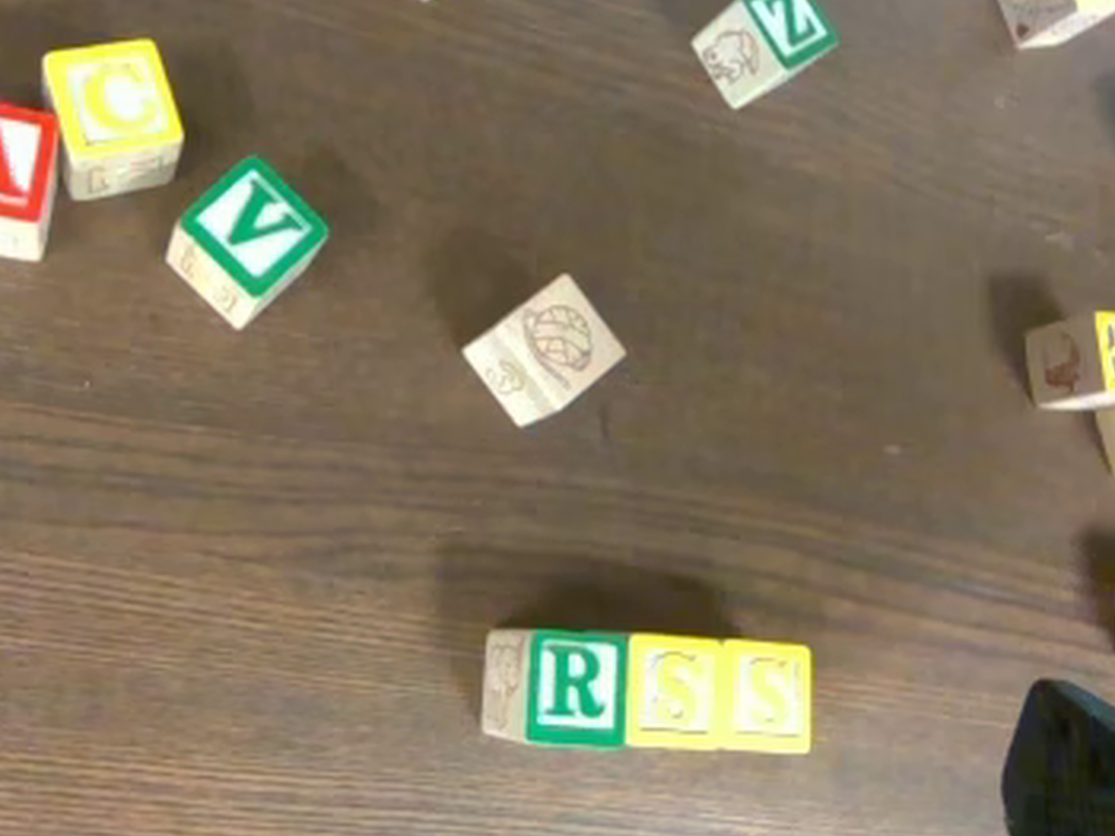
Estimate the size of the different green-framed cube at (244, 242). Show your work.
Physical size ≈ 3.7 cm
Endpoints: (198, 289), (294, 192)
Size in the image = √((294 - 198)² + (289 - 192)²) = 136 px
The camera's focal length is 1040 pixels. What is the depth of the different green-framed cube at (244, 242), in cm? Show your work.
Distance = focal length · physical size / size in the image = 1040 · 3.7 / 136 = 28.3 cm
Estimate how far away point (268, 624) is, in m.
0.286
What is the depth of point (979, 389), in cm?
38.9
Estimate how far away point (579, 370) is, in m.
0.298
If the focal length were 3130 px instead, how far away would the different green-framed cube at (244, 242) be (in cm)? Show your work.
Distance = focal length · physical size / size in the image = 3130 · 3.7 / 136 = 85.2 cm
